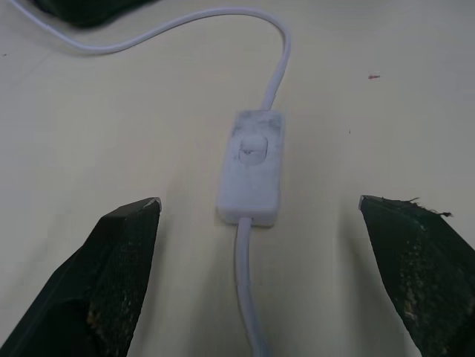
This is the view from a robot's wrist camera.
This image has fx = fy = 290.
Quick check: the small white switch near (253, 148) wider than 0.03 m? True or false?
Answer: False
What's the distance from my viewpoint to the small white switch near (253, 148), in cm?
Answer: 12.6 cm
